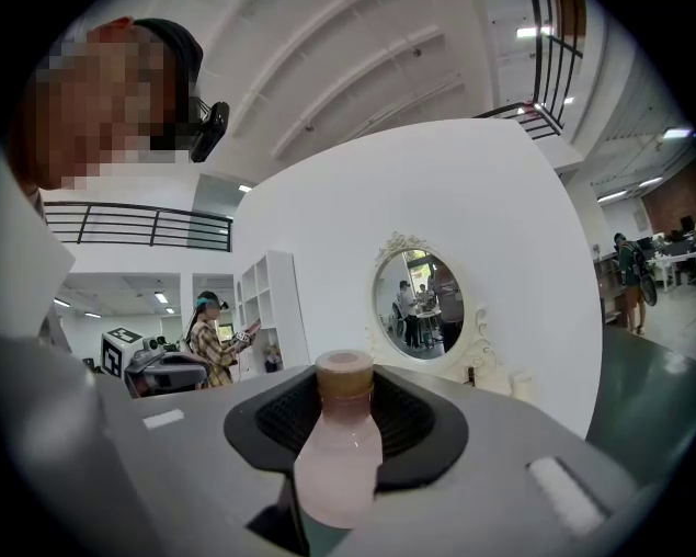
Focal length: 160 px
depth of point x=277, y=178 ... 1.93 meters
point x=414, y=209 depth (from camera) ... 0.85 meters
deeper object, point x=330, y=183 vs point x=293, y=276 ... point x=293, y=276
larger camera distance point x=316, y=338 or point x=246, y=160 ... point x=246, y=160
range to point x=420, y=341 ... 0.80 meters
distance from point x=330, y=183 to point x=246, y=160 ... 4.41 meters
